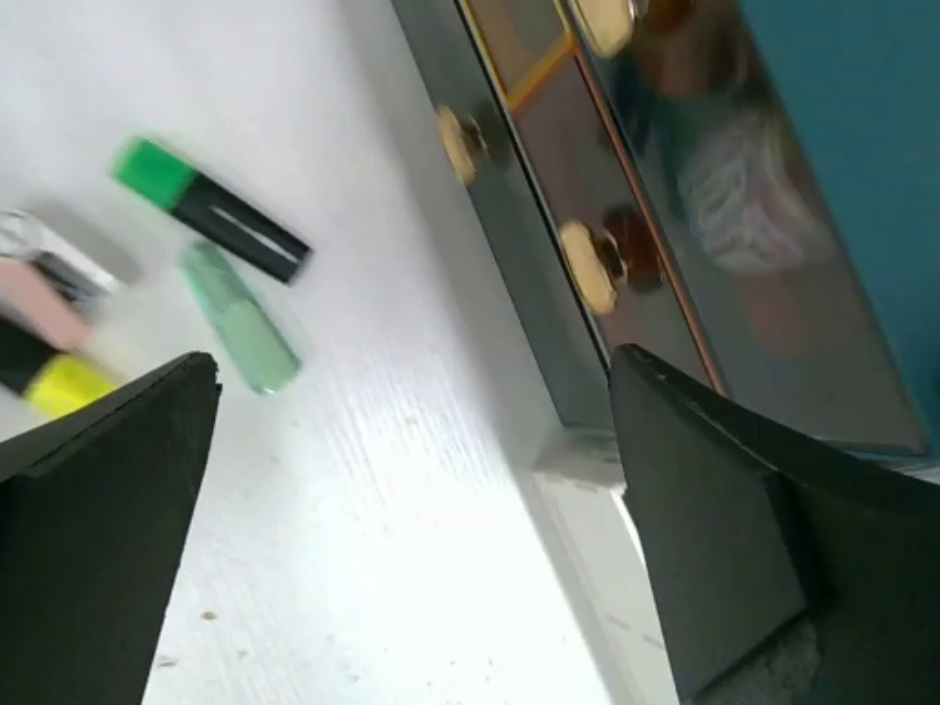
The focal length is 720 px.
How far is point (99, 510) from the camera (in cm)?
9.8
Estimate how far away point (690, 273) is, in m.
0.255
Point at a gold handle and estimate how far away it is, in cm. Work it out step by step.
Location: (460, 134)
Opposite edges: (453, 112), (475, 176)
Size in the image = √((475 − 453)² + (176 − 112)²) = 68 px
Actual size ≈ 3.4 cm
Depth = focal length × actual size / size in the image = 720 × 3.4 / 68 = 36.0 cm
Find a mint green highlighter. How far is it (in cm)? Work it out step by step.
Location: (265, 362)
Opposite edges: (186, 250), (283, 385)
Size in the image = √((283 − 186)² + (385 − 250)²) = 166 px
Actual size ≈ 8.4 cm
Depth = focal length × actual size / size in the image = 720 × 8.4 / 166 = 36.4 cm
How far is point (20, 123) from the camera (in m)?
0.359
